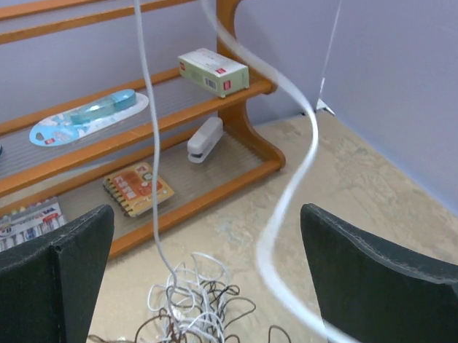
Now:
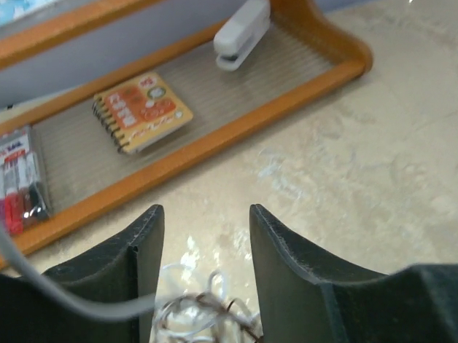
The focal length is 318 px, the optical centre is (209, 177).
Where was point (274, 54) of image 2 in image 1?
[226, 153]
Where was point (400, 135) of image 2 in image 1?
hidden
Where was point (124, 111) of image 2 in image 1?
[127, 188]
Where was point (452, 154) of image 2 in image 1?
hidden
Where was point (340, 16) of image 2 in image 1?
[267, 129]
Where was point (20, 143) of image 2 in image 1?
[53, 209]
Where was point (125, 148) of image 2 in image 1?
[129, 213]
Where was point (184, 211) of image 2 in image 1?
[169, 254]
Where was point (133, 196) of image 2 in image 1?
[135, 244]
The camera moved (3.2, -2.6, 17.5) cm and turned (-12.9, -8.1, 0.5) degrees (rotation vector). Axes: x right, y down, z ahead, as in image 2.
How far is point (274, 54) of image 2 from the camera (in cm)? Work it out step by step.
Match in image 1: (226, 153)
Lens distortion: small
Corrected for the turn = (226, 153) rotated by (12.9, 8.1, -0.5) degrees = (273, 77)
Disparity in y = 77 - 54 = 23 px
Pixels from centre = 77 - 177 = -100 px
Depth = (focal length * move down - pixels from centre * move ahead) / disparity = (318 * (-2.6) - (-100) * 17.5) / 23 = (-826.8 - (-1750)) / 23 = 923.2 / 23 = 40.1 cm
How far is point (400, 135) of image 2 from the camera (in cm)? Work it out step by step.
Match in image 1: hidden, so can't triangulate
Depth ~ 31.2 cm
